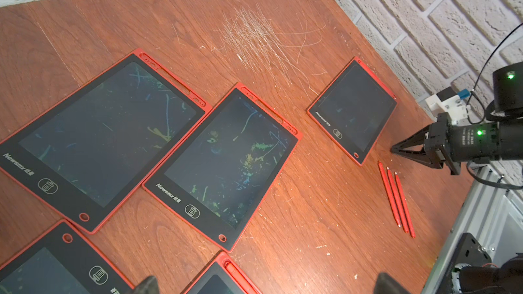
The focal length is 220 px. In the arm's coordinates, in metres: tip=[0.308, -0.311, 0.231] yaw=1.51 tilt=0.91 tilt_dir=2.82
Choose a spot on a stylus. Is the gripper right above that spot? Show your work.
Stylus: at (385, 181)
Going straight down, the gripper lands at: (218, 263)
Offset right in the picture ≈ 0.304 m
Offset up in the picture ≈ 0.128 m
Picture right, in the arm's axes = (cos(yaw), sin(yaw)) = (cos(1.51), sin(1.51)) = (0.061, 0.998)
Picture up, in the arm's axes = (-sin(yaw), cos(yaw)) = (-0.998, 0.061)
Move = offset right × picture right + offset up × picture up = 0.304 × (0.061, 0.998) + 0.128 × (-0.998, 0.061) = (-0.109, 0.311) m
New position = tip + move = (0.308, -0.311) + (-0.109, 0.311) = (0.199, 0.000) m
Distance to move = √((-0.109)² + 0.311²) = 0.330 m
Lined up (within 0.02 m)? 0.330 ≥ 0.02, so no
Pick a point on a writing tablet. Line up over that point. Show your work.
Writing tablet: at (353, 107)
Going straight down, the gripper lands at: (218, 263)
Offset right in the picture ≈ 0.252 m
Offset up in the picture ≈ 0.270 m
Picture right, in the arm's axes = (cos(yaw), sin(yaw)) = (cos(1.51), sin(1.51)) = (0.061, 0.998)
Picture up, in the arm's axes = (-sin(yaw), cos(yaw)) = (-0.998, 0.061)
Move = offset right × picture right + offset up × picture up = 0.252 × (0.061, 0.998) + 0.270 × (-0.998, 0.061) = (-0.254, 0.268) m
New position = tip + move = (0.308, -0.311) + (-0.254, 0.268) = (0.054, -0.043) m
Distance to move = √((-0.254)² + 0.268²) = 0.369 m
Lined up before the move (within 0.02 m)? 0.369 ≥ 0.02, so no
